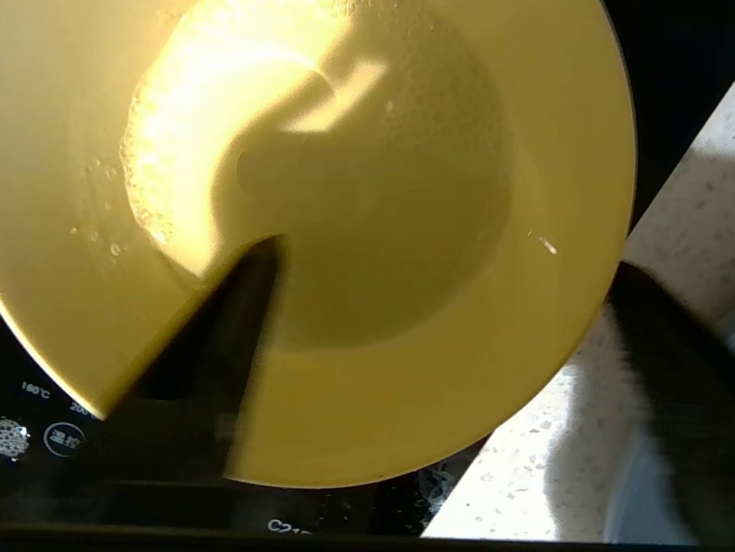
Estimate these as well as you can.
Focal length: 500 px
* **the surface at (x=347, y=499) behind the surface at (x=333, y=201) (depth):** 0.027 meters
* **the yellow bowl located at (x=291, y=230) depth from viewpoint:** 0.140 meters
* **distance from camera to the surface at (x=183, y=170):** 0.138 meters
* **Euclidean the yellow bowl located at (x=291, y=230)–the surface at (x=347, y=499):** 0.092 meters
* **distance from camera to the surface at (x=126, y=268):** 0.135 meters
